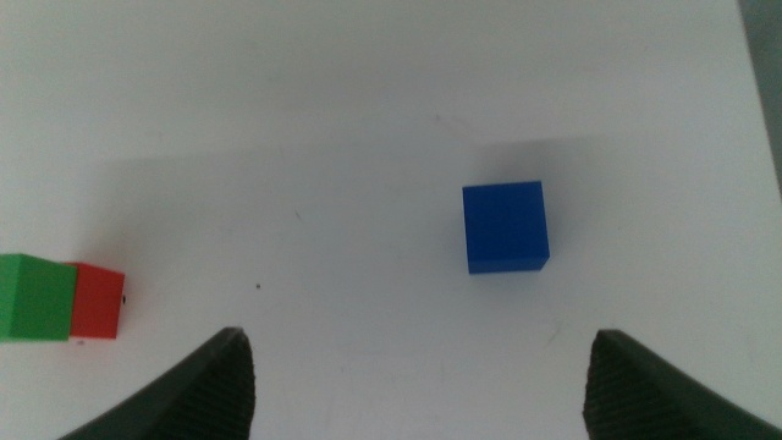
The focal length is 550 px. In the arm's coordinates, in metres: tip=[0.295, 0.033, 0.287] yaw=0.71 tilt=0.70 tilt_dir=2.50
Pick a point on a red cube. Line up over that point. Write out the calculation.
Red cube: pixel (99, 281)
Where the gripper would land: (473, 394)
Error right in the picture ≈ -0.253 m
Error up in the picture ≈ 0.074 m
Picture right, in the arm's axes = (cos(yaw), sin(yaw)) = (cos(0.71), sin(0.71)) = (0.758, 0.652)
Picture up, in the arm's axes = (-sin(yaw), cos(yaw)) = (-0.652, 0.758)
Move = error right · picture right + error up · picture up = -0.253 · (0.758, 0.652) + 0.074 · (-0.652, 0.758) = (-0.240, -0.109) m
Target = tip + move = (0.295, 0.033) + (-0.240, -0.109) = (0.055, -0.076) m
Distance to move = √((-0.240)² + (-0.109)²) = 0.264 m
Lined up already (within 0.02 m)? 0.264 ≥ 0.02, so no
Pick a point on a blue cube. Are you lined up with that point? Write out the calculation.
Blue cube: pixel (504, 207)
Where the gripper would land: (473, 394)
Error right in the picture ≈ 0.025 m
Error up in the picture ≈ 0.109 m
Picture right, in the arm's axes = (cos(yaw), sin(yaw)) = (cos(0.71), sin(0.71)) = (0.758, 0.652)
Picture up, in the arm's axes = (-sin(yaw), cos(yaw)) = (-0.652, 0.758)
Move = error right · picture right + error up · picture up = 0.025 · (0.758, 0.652) + 0.109 · (-0.652, 0.758) = (-0.052, 0.099) m
Target = tip + move = (0.295, 0.033) + (-0.052, 0.099) = (0.243, 0.132) m
Distance to move = √((-0.052)² + 0.099²) = 0.112 m
Lined up (within 0.02 m)? 0.112 ≥ 0.02, so no
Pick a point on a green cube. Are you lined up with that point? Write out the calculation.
Green cube: pixel (37, 280)
Where the gripper would land: (473, 394)
Error right in the picture ≈ -0.257 m
Error up in the picture ≈ 0.064 m
Picture right, in the arm's axes = (cos(yaw), sin(yaw)) = (cos(0.71), sin(0.71)) = (0.758, 0.652)
Picture up, in the arm's axes = (-sin(yaw), cos(yaw)) = (-0.652, 0.758)
Move = error right · picture right + error up · picture up = -0.257 · (0.758, 0.652) + 0.064 · (-0.652, 0.758) = (-0.237, -0.119) m
Target = tip + move = (0.295, 0.033) + (-0.237, -0.119) = (0.058, -0.086) m
Distance to move = √((-0.237)² + (-0.119)²) = 0.265 m
Lined up (within 0.02 m)? 0.265 ≥ 0.02, so no
